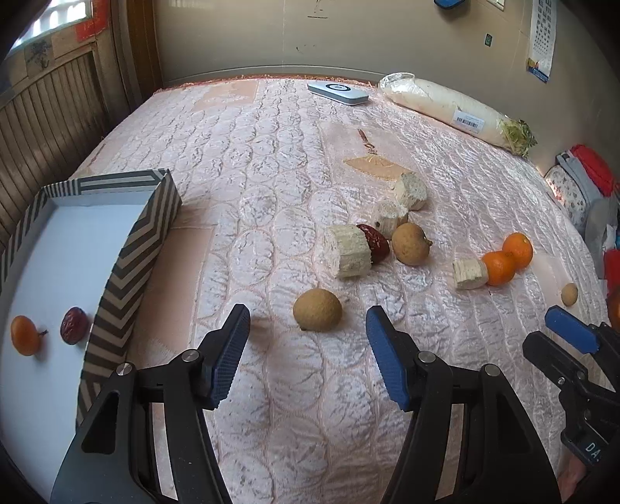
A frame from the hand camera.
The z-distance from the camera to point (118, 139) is 26 cm.
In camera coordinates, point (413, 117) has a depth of 32 cm.
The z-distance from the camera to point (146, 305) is 12 cm.
